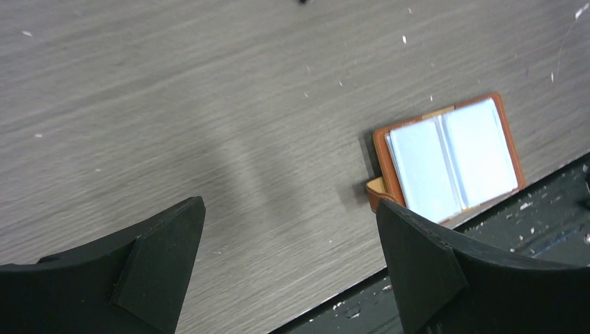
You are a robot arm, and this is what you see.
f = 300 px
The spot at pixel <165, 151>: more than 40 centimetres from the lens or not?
No.

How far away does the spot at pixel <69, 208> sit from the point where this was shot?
21.8 centimetres.

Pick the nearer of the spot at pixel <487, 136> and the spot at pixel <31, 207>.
The spot at pixel <31, 207>.

